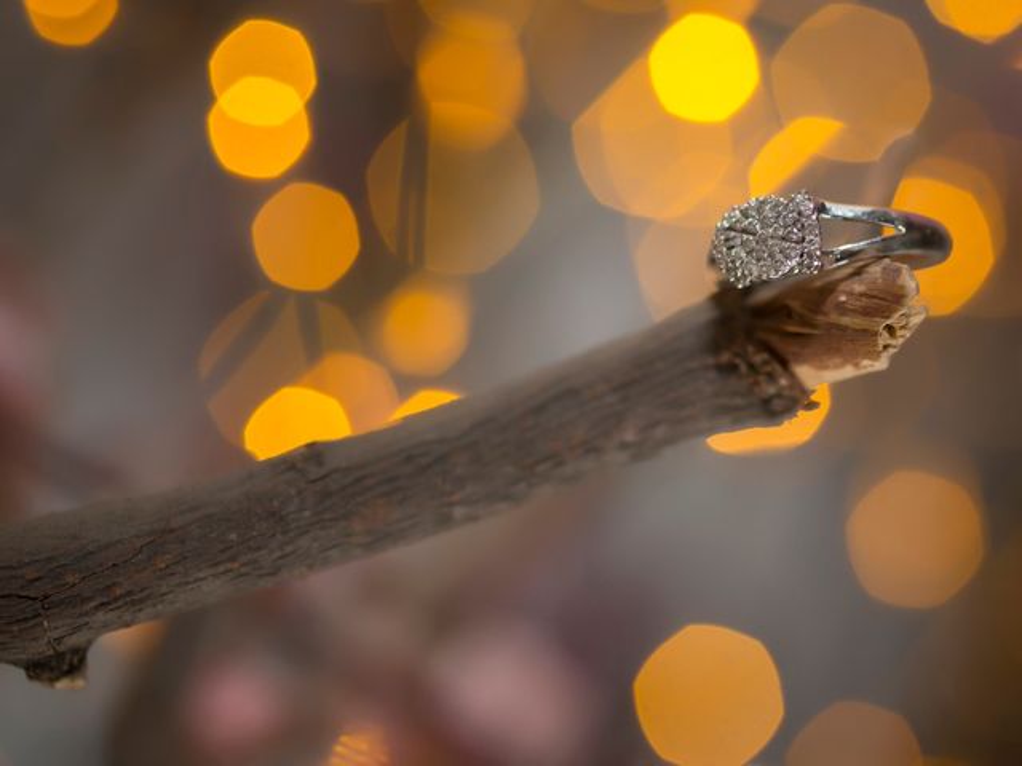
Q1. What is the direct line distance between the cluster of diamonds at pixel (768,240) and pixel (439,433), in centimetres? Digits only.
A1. 3.2

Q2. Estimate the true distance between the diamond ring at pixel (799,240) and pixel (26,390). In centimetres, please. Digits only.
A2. 9.7

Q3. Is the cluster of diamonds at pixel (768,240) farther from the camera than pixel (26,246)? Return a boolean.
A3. False

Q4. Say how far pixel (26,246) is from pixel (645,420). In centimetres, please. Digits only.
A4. 9.9

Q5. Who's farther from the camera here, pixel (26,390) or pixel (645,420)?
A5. pixel (26,390)

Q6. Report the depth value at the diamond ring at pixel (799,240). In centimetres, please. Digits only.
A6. 12.3

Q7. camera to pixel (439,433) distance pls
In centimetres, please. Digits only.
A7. 11.0

